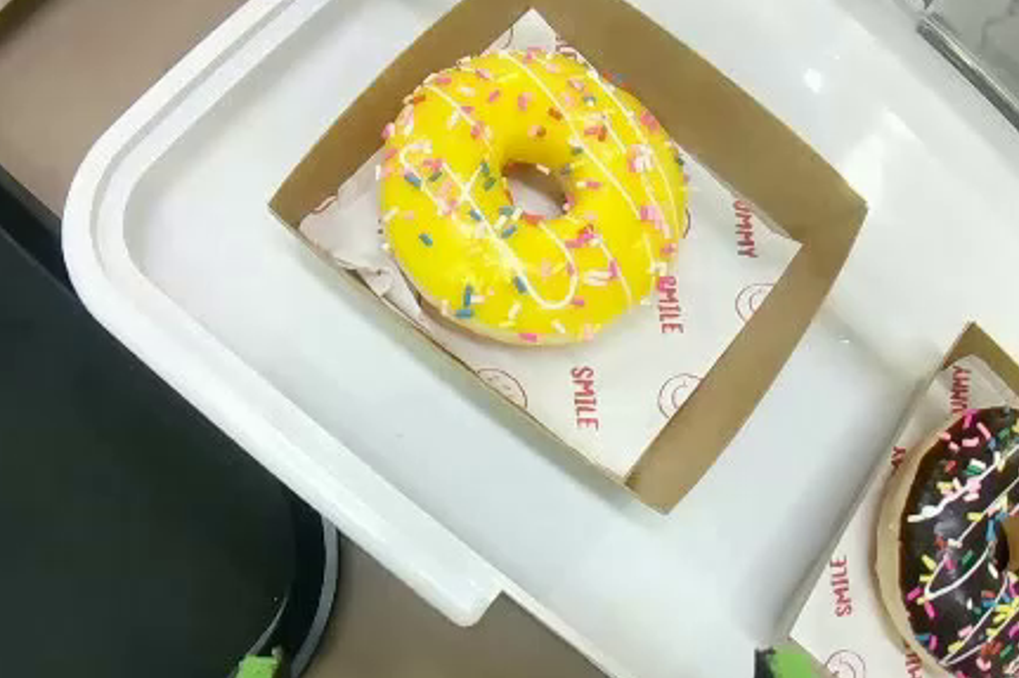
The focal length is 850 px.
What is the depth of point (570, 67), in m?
0.242
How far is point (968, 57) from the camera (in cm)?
29.2
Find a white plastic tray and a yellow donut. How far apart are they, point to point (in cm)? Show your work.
White plastic tray: pixel (183, 261), depth ≈ 24.6 cm
Yellow donut: pixel (518, 277), depth ≈ 23.0 cm
Difference across the image ≈ 10.2 cm
Depth difference = 24.6 - 23.0 = 1.6 cm
Straight-line distance = √(difference across the image² + depth difference²) = √(10.2² + 1.6²) = 10.3 cm
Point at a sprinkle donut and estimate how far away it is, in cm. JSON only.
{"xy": [991, 506], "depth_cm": 23.6}
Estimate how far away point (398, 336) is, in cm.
25.8
